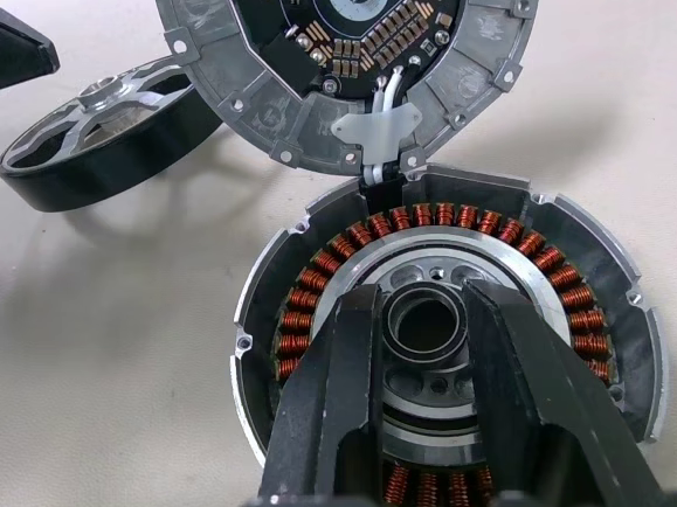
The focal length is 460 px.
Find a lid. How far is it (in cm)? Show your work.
Position in the image: (346, 71)
Edge pixels: (188, 74), (518, 74)
Span in pixels = 518 − 188 = 330 px
True span ≈ 8.1 cm
Depth = focal length × true span ÷ span in pixels = 460 × 8.1 ÷ 330 = 11.3 cm
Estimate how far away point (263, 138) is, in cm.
11.5
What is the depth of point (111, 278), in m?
0.15
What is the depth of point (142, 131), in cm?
13.2
